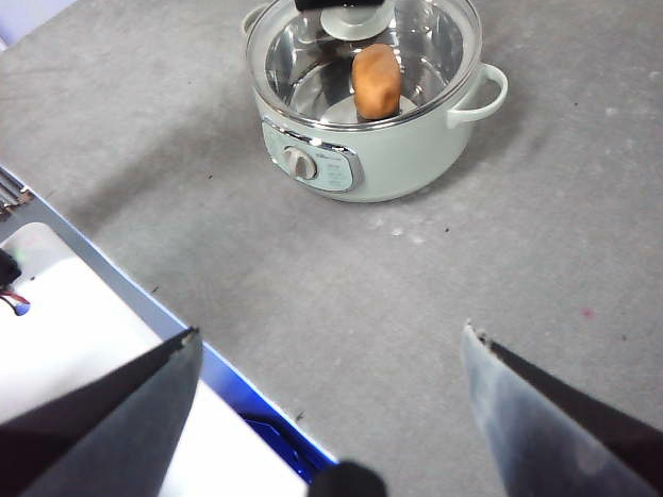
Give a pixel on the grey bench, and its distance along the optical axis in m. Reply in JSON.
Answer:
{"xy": [418, 270], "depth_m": 0.504}

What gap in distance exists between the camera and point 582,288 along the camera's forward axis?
46.9cm

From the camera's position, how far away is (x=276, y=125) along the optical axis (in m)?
0.478

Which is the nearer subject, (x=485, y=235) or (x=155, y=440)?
(x=155, y=440)

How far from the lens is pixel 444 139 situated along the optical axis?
18.84 inches

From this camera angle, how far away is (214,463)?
1.460 ft

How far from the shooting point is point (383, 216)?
542 millimetres

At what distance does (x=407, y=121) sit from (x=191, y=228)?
0.285m

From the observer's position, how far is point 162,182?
1.997ft

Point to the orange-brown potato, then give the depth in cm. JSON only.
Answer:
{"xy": [377, 82], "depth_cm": 50.2}

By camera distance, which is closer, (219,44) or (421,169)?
(421,169)

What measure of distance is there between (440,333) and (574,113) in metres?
0.325

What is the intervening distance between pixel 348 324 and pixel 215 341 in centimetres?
13.8

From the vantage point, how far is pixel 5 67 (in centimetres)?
76.6

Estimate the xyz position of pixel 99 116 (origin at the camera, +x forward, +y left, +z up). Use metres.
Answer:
(0.682, 0.325, 0.185)

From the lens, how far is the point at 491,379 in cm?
11.4

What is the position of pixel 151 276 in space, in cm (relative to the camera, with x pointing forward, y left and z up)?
(54.3, 20.1, -3.1)

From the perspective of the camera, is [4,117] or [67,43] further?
[67,43]

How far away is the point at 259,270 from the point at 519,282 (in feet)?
0.898
